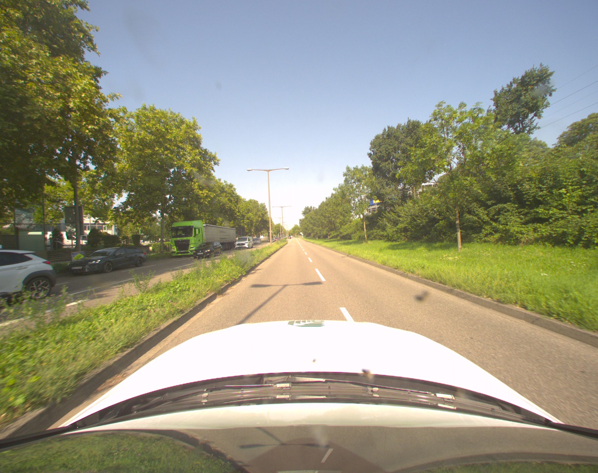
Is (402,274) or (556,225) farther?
(556,225)

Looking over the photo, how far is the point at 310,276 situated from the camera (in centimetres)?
882

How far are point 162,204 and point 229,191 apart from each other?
600 inches

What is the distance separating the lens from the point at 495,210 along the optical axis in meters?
12.5

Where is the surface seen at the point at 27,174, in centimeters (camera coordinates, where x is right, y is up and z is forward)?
(-1480, 321, 1202)

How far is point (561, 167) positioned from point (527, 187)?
1.79 m

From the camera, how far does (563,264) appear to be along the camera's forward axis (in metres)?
6.63

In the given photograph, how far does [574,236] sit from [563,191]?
2773mm

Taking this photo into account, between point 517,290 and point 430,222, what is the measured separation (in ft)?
48.5

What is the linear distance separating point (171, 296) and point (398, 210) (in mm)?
24577

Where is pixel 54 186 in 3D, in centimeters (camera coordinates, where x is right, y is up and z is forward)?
(-1675, 324, 1507)

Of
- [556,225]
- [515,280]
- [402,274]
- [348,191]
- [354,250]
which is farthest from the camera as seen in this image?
[348,191]

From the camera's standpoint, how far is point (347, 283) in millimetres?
7364

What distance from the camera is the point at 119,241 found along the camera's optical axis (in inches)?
1220

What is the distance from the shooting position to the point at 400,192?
29.2 m

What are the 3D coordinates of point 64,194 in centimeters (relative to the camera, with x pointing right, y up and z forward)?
(-3779, 631, 3541)

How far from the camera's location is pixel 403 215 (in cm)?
2220

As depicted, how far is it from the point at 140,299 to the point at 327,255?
15284mm

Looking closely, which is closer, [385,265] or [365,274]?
[365,274]

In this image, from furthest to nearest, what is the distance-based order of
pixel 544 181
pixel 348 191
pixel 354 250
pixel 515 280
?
pixel 348 191
pixel 354 250
pixel 544 181
pixel 515 280

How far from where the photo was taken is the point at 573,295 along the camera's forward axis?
3.75 meters

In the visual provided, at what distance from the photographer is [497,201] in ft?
45.1
